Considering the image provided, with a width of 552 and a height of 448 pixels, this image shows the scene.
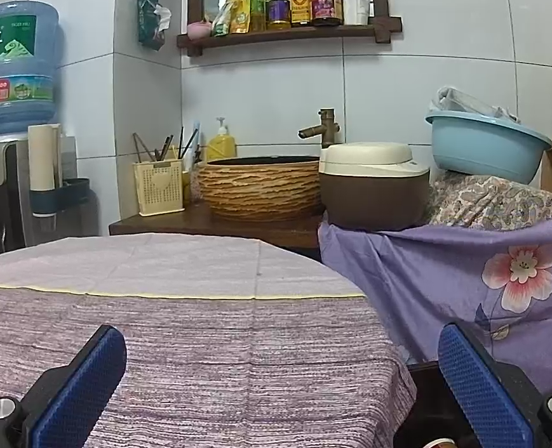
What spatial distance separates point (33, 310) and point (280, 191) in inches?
24.27

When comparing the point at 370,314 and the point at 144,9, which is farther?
the point at 144,9

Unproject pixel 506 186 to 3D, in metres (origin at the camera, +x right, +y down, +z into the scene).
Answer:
(0.511, -0.082, 0.755)

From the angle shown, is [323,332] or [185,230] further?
[185,230]

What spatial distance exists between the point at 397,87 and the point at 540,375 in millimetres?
968

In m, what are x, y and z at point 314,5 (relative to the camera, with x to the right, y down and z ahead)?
(0.120, -0.686, 1.084)

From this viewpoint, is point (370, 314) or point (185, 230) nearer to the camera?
point (370, 314)

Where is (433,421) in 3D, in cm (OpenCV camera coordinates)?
(29.4, 37.3, 62.3)

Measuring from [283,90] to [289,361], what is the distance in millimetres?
1085

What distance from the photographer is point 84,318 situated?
45.6cm

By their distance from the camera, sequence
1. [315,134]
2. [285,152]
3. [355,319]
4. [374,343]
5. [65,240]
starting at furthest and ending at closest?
1. [285,152]
2. [315,134]
3. [65,240]
4. [355,319]
5. [374,343]

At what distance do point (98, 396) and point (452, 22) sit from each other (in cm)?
138.5

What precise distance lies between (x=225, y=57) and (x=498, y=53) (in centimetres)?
96.3

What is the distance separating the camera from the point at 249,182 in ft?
3.028

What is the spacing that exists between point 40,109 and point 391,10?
1.155 meters

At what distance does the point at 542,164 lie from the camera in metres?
1.099

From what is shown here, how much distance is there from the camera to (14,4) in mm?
784

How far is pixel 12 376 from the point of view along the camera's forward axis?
0.312 m

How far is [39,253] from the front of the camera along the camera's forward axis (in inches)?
27.72

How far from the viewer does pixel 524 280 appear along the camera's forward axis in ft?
2.037

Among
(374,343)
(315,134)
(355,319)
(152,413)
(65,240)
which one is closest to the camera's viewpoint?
(152,413)

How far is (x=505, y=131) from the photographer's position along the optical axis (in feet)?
2.550

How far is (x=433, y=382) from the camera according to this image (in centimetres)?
60.5
